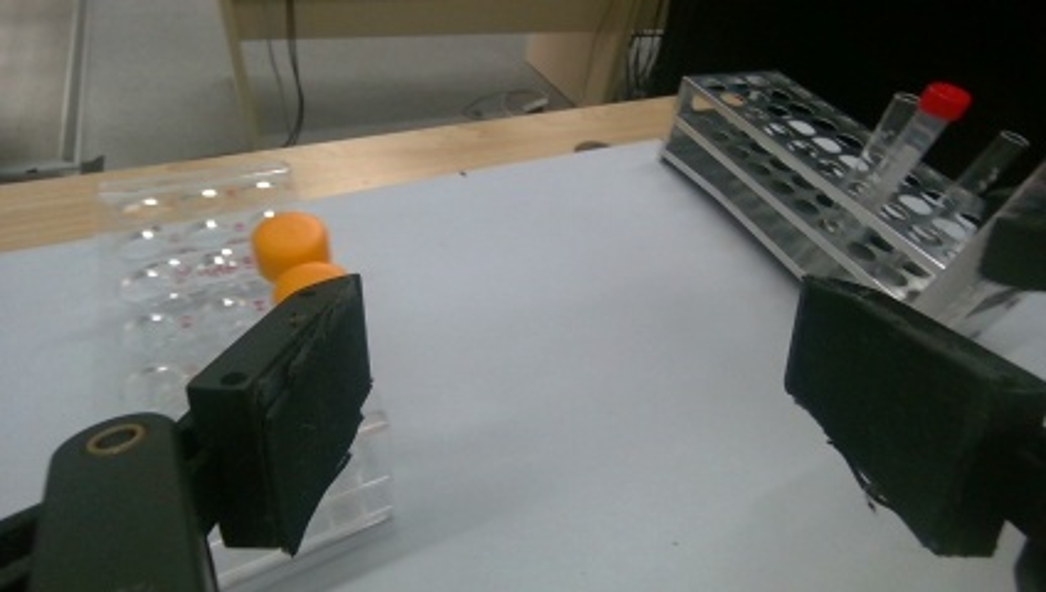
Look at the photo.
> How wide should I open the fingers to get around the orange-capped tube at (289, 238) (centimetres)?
2.0 cm
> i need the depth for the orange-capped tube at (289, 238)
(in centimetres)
15.1 cm
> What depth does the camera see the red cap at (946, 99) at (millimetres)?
284 mm
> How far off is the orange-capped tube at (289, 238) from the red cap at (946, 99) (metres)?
0.333 m
